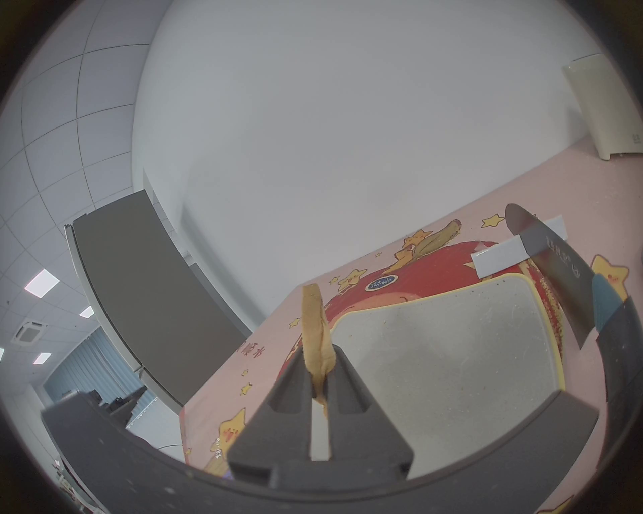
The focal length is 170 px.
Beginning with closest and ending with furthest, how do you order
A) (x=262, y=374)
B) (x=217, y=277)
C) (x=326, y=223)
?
1. (x=262, y=374)
2. (x=326, y=223)
3. (x=217, y=277)

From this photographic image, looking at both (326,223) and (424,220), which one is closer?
(424,220)

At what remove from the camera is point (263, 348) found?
36.9 centimetres

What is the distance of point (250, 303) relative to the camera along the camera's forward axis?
1023 millimetres

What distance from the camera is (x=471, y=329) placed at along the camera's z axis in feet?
0.371

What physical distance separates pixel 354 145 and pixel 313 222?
0.245m

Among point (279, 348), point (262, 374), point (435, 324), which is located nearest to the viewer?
point (435, 324)

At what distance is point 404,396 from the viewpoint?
0.348ft

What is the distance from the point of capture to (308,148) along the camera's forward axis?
0.417 m

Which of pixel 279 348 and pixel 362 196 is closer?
pixel 279 348

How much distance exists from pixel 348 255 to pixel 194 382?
88.3 cm

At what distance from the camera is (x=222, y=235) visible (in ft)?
2.662

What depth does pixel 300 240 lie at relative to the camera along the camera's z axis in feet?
1.917

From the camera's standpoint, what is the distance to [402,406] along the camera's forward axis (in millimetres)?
99

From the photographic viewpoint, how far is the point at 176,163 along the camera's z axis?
0.753 meters

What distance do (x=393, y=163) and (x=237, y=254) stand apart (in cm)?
77.2

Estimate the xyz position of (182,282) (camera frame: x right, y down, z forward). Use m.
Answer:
(-0.673, 0.125, 0.703)

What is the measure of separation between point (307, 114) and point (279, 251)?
0.469 m

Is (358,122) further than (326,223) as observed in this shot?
No

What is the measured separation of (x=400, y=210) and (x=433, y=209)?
3.13 inches

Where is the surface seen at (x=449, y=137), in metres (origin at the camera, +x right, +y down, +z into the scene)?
(0.265, -0.246, 0.261)

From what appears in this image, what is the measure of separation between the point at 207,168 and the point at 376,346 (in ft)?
2.903

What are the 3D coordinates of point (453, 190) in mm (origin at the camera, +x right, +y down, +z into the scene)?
(289, -144, 308)
